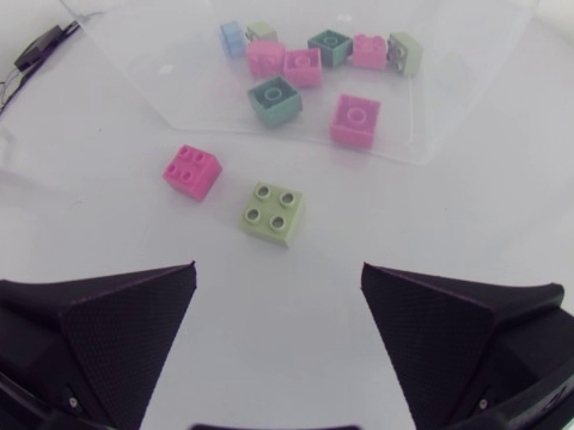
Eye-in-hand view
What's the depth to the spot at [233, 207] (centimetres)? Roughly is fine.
19 centimetres.

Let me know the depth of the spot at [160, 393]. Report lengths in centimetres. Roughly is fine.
14 centimetres.

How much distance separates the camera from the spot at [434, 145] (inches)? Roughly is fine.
7 inches.

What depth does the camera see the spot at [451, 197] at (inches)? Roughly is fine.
7 inches.

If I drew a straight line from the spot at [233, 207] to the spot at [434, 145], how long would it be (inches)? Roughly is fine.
6 inches.

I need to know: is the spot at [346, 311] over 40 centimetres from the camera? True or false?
False.

